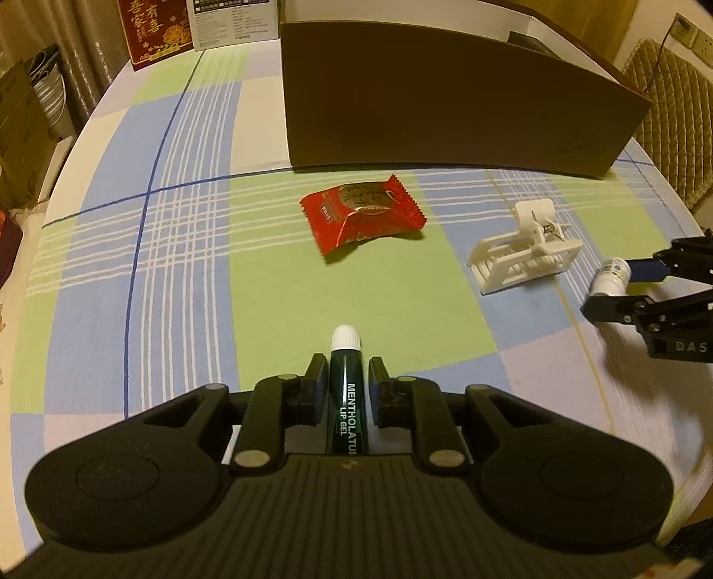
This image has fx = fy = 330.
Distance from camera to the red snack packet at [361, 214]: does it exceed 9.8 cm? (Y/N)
Y
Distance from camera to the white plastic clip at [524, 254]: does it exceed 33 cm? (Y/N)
N
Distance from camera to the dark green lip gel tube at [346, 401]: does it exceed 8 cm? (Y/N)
Y
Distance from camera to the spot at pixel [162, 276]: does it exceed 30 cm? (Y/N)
N
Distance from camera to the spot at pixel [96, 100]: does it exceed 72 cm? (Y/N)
Y
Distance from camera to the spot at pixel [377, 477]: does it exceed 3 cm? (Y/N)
Y
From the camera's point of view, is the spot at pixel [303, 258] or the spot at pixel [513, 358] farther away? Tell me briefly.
I think the spot at pixel [303, 258].
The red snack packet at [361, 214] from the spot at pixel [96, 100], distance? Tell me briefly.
About 153.4 cm, straight-line.
